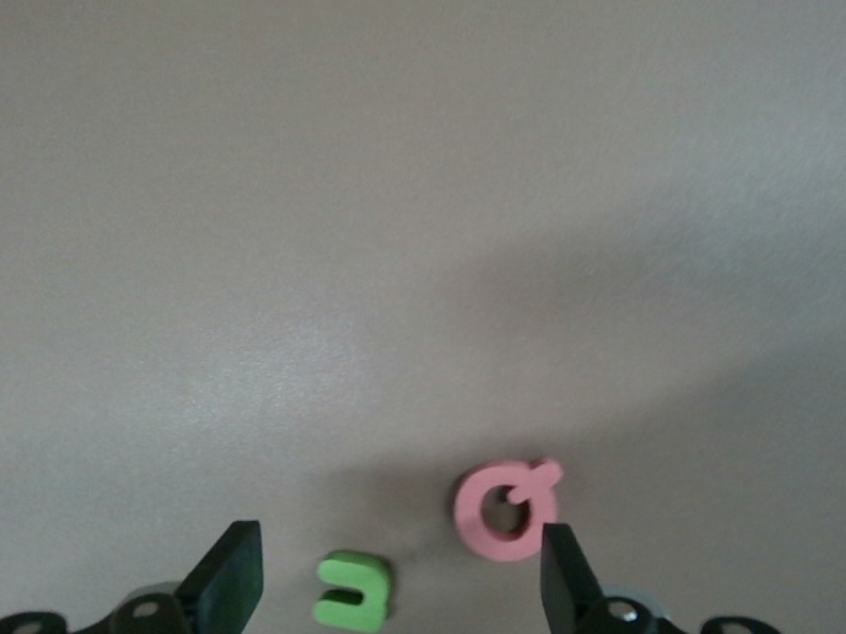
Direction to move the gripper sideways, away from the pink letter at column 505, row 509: left.
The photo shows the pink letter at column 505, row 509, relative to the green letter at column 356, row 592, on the right.
